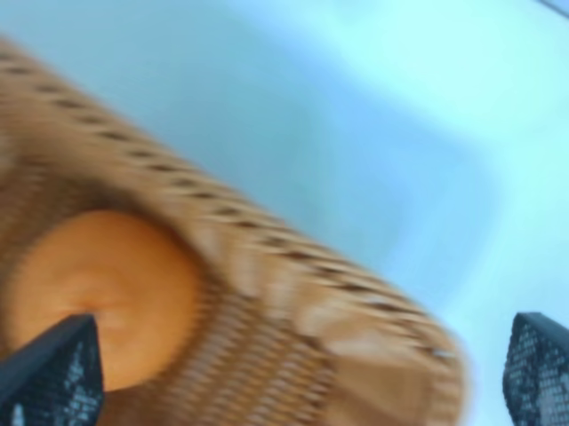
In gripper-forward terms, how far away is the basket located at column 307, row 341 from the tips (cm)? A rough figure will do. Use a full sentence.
To be level with the basket located at column 307, row 341, the gripper must still advance 14 centimeters.

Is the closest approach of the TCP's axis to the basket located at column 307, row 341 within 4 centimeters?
no

